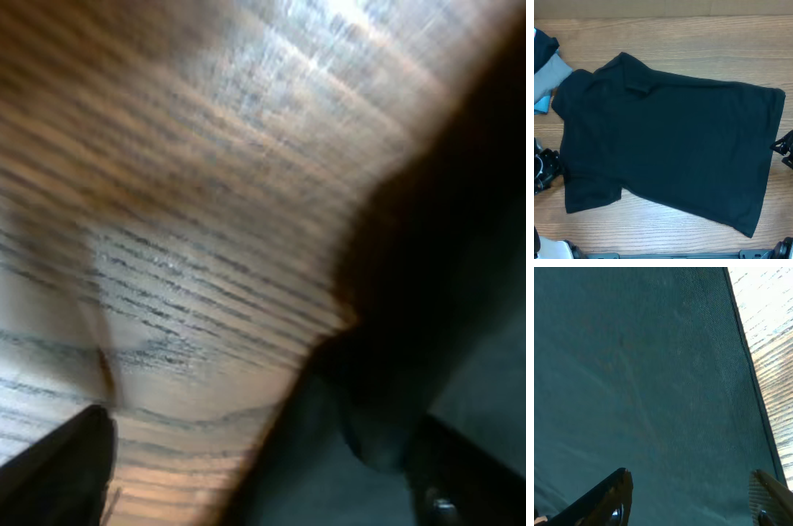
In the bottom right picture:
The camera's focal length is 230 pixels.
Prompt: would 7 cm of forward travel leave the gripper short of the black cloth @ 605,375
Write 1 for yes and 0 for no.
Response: 1

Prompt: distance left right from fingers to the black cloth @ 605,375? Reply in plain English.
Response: Best guess: 8.2 cm left.

